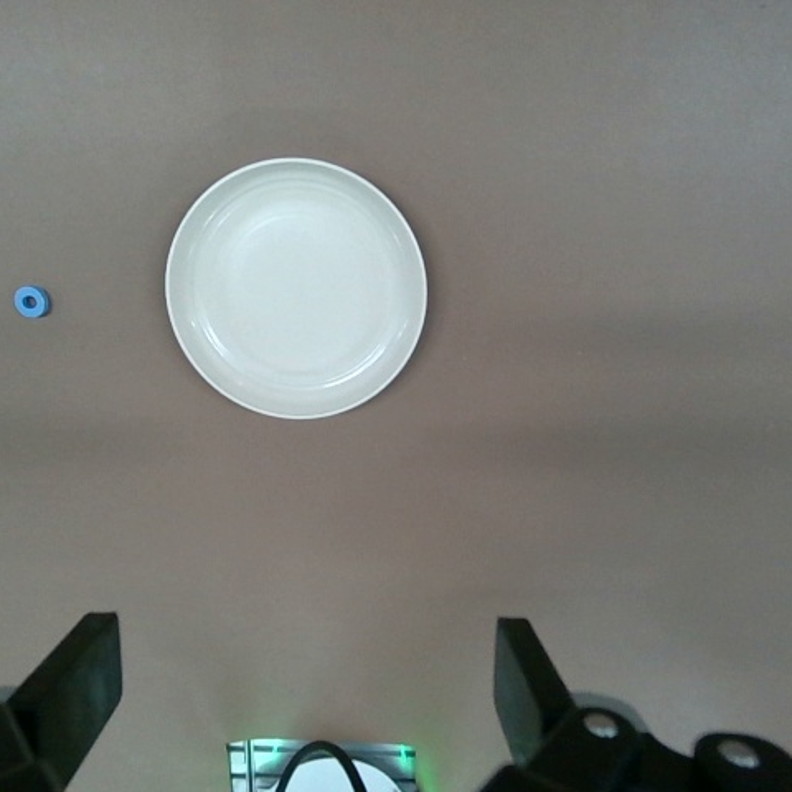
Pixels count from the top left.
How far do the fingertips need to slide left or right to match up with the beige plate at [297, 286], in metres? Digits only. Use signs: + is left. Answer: +0.031
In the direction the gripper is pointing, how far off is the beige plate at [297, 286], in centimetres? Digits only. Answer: 35.3
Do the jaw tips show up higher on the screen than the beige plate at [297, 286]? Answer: no
